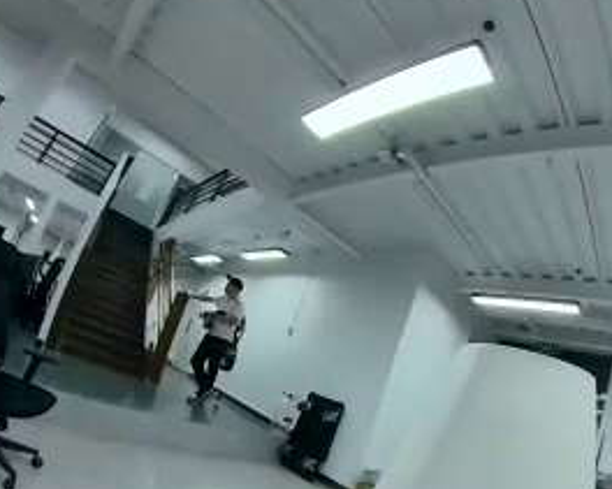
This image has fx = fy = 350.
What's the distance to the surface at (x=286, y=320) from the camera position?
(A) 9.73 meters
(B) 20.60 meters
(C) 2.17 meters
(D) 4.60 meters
D

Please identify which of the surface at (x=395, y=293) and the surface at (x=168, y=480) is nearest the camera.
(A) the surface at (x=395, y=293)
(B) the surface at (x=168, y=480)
B

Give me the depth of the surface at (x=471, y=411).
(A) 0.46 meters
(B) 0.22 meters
B

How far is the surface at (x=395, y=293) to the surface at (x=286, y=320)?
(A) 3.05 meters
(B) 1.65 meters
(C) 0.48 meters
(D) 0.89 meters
B

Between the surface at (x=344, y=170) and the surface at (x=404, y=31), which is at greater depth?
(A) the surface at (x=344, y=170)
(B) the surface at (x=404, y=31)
A

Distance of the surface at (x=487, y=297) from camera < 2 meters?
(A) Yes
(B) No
B

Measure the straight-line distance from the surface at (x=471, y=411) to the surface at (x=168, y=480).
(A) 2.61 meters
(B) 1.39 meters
A

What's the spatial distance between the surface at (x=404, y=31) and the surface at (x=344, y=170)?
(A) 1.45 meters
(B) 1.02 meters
A

